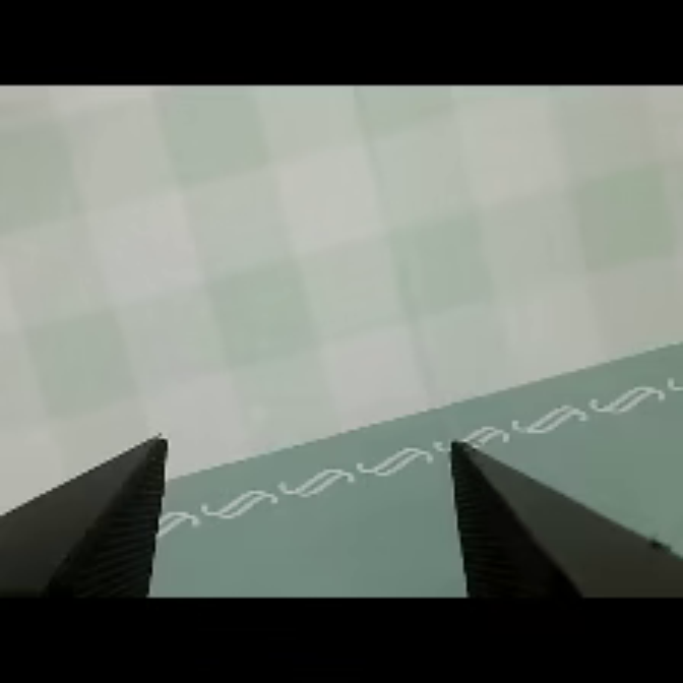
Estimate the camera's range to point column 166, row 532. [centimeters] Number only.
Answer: 31.6
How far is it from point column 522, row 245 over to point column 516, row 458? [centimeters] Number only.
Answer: 9.2
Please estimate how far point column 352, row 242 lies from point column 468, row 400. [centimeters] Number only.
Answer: 8.4
